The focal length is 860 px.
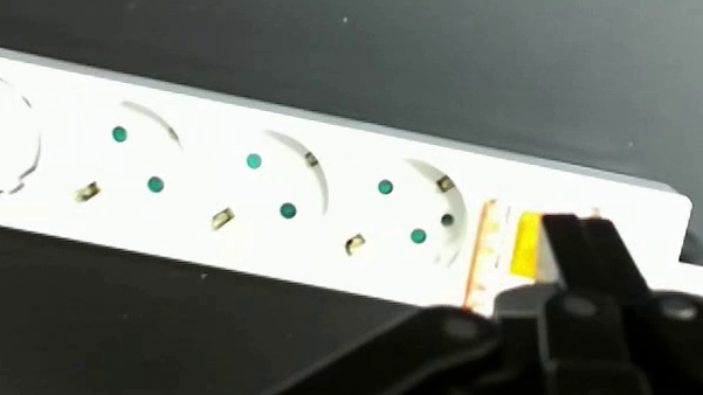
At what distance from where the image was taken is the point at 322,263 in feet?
0.915

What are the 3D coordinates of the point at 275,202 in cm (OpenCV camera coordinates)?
(-2.4, 0.2, 27.7)

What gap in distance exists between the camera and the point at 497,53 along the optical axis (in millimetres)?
286

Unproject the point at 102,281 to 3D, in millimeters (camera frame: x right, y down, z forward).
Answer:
(-86, 29, 309)

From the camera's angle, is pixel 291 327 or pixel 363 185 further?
pixel 291 327

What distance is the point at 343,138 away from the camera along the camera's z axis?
0.272m

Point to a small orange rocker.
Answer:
(526, 245)

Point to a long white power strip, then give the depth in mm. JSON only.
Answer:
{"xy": [340, 157], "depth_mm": 272}

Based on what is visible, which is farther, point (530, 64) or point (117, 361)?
point (117, 361)

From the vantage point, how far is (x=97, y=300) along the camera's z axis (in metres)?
0.310

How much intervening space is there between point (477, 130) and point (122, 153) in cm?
11.6

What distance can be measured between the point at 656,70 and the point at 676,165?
0.034 m

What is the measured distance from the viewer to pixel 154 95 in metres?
0.273

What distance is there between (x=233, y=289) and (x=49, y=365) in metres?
0.070

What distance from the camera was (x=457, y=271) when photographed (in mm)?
272

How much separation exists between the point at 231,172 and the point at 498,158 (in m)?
0.087

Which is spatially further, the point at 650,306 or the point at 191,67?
the point at 191,67

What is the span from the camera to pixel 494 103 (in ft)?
0.948

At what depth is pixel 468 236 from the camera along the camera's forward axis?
269 mm
